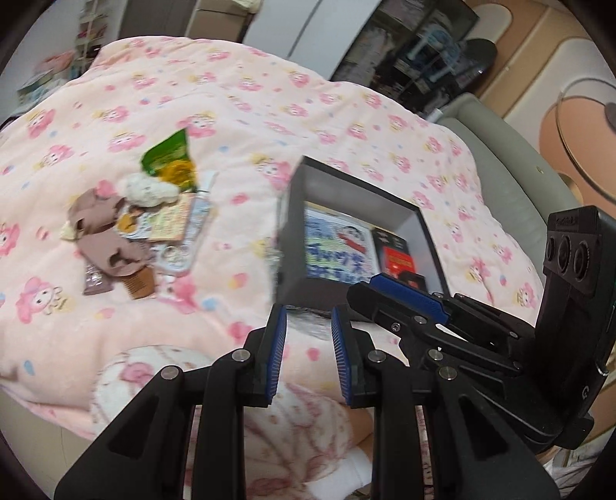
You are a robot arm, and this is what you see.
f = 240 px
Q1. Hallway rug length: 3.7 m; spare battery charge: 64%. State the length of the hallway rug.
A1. 3.7 m

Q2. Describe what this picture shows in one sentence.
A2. A black robot gripper is over a bed with a pink-patterned cover, on which lie an open grey box with packages inside and a small pile of assorted items.

Q3. ok so the spot at (140, 135) and the spot at (420, 153), which one is further away from the camera in this shot
A3. spot at (420, 153)

Q4. Is the container at (293, 231) or the point at (270, 96) the nearer one?
A4. container

Q5. How far is the cartoon-printed packet at (339, 250) from the spot at (141, 256) in millimetres? Number only.
A5. 310

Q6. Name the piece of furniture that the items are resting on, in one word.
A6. Bed

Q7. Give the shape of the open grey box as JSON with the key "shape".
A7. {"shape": "rectangular"}

